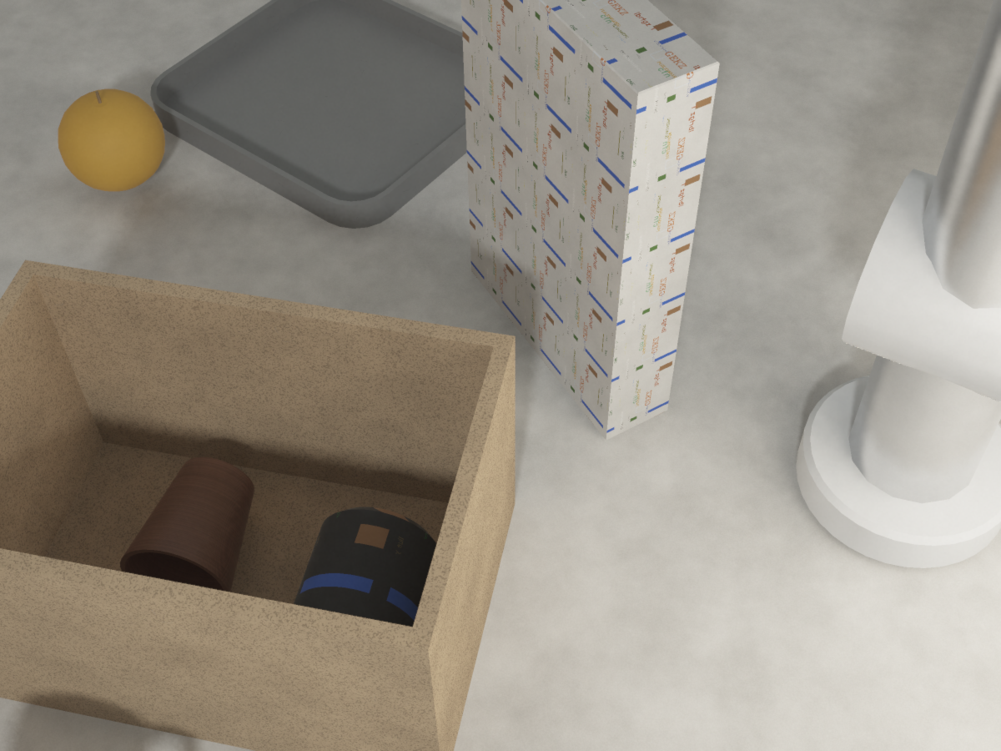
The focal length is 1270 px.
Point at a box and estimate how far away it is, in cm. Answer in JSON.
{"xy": [587, 187], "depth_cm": 74.8}
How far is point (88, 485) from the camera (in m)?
0.859
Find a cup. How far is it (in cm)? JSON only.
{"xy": [195, 527], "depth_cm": 76.1}
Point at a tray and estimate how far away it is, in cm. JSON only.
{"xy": [325, 103], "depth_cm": 111.7}
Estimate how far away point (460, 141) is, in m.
1.061
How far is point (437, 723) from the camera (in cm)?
66.0
